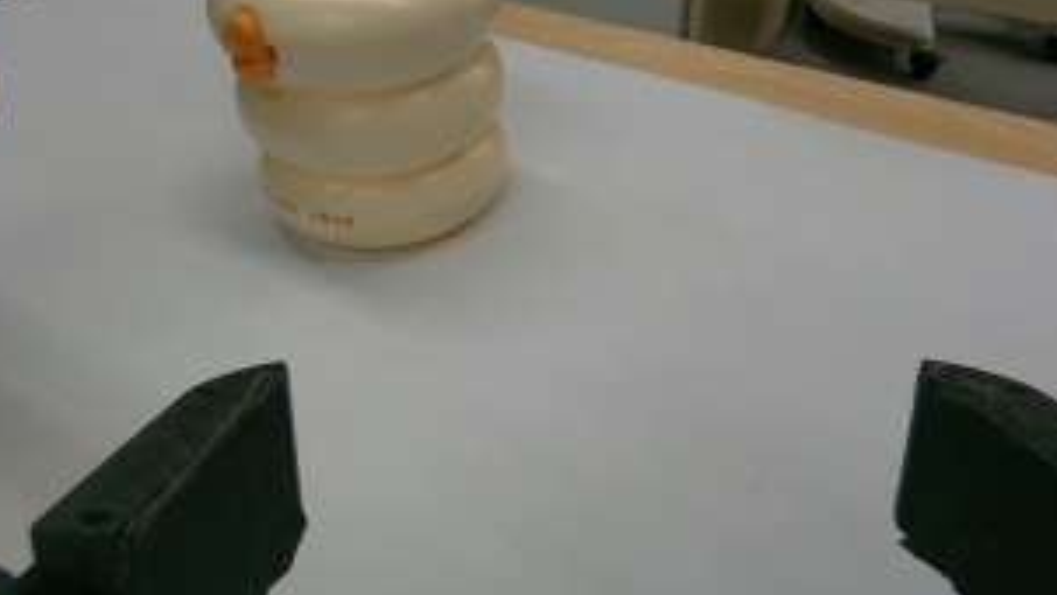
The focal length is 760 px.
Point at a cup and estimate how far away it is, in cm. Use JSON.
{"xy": [358, 82], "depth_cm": 24.9}
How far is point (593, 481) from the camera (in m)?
0.22
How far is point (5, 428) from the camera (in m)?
0.24
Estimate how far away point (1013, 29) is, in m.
1.85
